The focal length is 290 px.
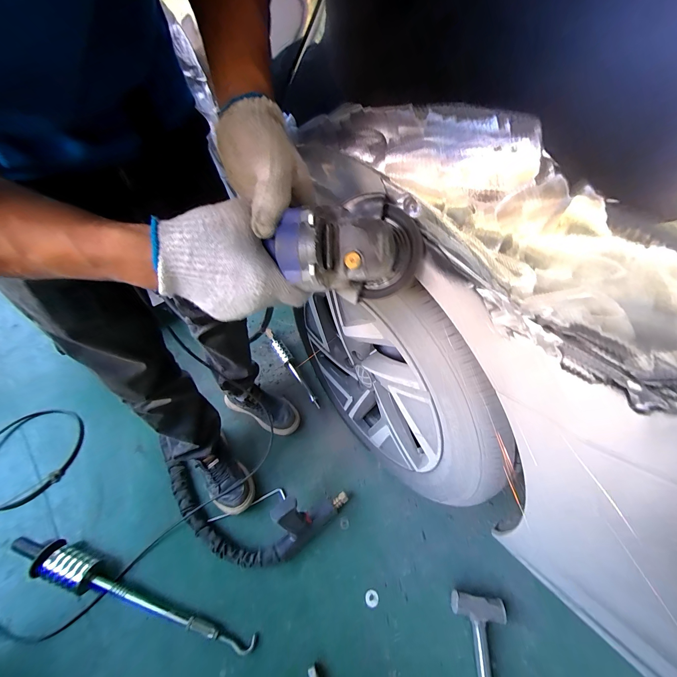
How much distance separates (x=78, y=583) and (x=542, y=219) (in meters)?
1.023

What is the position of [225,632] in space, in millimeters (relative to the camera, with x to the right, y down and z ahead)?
(-240, 622, 622)

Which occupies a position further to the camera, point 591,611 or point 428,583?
point 428,583

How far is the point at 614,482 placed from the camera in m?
0.248

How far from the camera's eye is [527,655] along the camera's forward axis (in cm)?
60.9

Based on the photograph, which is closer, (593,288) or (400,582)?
(593,288)

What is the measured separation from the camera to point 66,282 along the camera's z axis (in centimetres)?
39.4

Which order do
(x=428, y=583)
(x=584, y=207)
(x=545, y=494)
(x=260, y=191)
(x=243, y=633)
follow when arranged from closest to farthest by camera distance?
1. (x=584, y=207)
2. (x=260, y=191)
3. (x=545, y=494)
4. (x=243, y=633)
5. (x=428, y=583)

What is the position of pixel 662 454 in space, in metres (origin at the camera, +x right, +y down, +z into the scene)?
(0.237, 0.085, 0.215)

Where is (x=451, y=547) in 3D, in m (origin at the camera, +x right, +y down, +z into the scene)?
(0.285, 0.524, 0.738)

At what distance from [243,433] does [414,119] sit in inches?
35.96

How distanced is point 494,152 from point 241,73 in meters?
0.223

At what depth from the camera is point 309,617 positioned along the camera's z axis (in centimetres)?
64.3

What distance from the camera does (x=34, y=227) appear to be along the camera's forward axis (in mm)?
216

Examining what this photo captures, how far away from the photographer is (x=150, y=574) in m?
0.680

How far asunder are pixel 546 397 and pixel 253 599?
0.769 metres

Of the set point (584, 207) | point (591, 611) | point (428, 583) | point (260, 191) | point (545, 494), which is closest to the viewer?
point (584, 207)

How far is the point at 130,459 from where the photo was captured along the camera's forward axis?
34.60 inches

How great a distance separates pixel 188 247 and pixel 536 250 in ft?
0.865

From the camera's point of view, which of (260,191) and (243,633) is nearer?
(260,191)

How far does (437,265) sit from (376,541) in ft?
2.445

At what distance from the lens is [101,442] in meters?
0.889

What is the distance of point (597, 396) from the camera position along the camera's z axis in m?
0.229
